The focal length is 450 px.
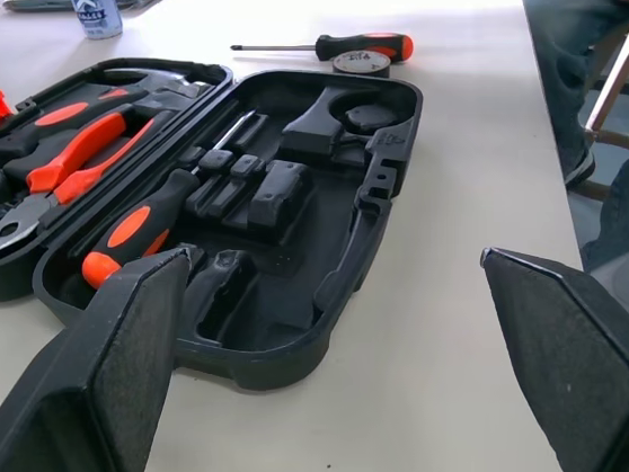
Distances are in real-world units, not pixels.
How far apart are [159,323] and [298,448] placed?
0.09 meters

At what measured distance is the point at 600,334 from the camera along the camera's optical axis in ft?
0.21

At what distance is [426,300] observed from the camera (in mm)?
190

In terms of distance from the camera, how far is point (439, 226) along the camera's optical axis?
0.22m

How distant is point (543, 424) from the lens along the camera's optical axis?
78mm

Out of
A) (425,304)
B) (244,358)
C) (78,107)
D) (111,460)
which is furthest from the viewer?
(78,107)

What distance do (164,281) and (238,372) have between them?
0.263 ft

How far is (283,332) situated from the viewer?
0.589 feet

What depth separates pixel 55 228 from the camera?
20.9 cm

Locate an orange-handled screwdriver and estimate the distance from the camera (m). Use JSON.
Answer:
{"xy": [129, 233], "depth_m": 0.207}

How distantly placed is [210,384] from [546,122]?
269 mm

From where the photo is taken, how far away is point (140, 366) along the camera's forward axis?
0.07 m

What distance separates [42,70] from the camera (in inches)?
16.75

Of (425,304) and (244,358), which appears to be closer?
(244,358)

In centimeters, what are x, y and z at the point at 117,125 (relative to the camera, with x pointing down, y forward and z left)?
(-7.4, 29.2, 13.1)

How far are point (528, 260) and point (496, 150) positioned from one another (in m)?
0.21

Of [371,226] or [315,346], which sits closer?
[315,346]

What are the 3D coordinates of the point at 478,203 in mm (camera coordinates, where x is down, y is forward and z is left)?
(-17, 237, -86)
